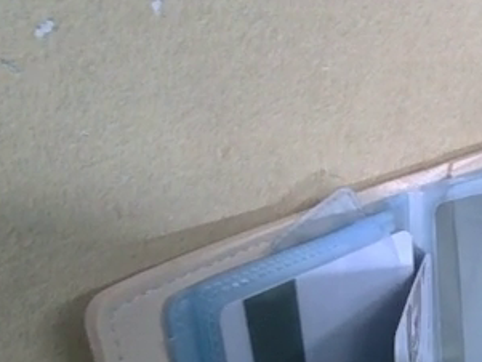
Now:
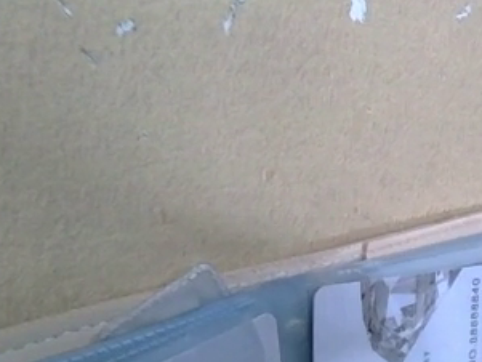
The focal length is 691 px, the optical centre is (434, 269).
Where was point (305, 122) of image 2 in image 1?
[256, 92]
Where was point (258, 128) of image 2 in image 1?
[206, 107]
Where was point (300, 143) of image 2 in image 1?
[253, 114]
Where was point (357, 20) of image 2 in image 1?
out of view
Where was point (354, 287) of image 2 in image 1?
moved
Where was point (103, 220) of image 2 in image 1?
[56, 226]
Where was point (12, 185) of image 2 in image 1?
out of view
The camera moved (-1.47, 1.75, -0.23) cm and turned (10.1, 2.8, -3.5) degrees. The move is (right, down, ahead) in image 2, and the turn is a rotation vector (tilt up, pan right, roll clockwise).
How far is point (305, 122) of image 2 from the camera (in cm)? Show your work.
Same point in image 1: (256, 92)
Lens distortion: small
Corrected for the turn = (256, 92) rotated by (-10.1, -2.8, 3.5) degrees = (233, 205)
Disparity in y = 205 − 122 = 83 px
Pixels from centre = 205 − 269 = -64 px
Depth = (focal length × move down − pixels from centre × move ahead) / disparity = (691 × 1.75 − (-64) × (-0.23)) / 83 = (1209.25 − 14.72) / 83 = 1194.53 / 83 = 14.4 cm
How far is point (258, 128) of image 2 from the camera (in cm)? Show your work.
Same point in image 1: (206, 107)
Lens distortion: small
Corrected for the turn = (206, 107) rotated by (-10.1, -2.8, 3.5) degrees = (181, 216)
Disparity in y = 216 − 128 = 88 px
Pixels from centre = 216 − 269 = -53 px
Depth = (focal length × move down − pixels from centre × move ahead) / disparity = (691 × 1.75 − (-53) × (-0.23)) / 88 = (1209.25 − 12.19) / 88 = 1197.06 / 88 = 13.6 cm
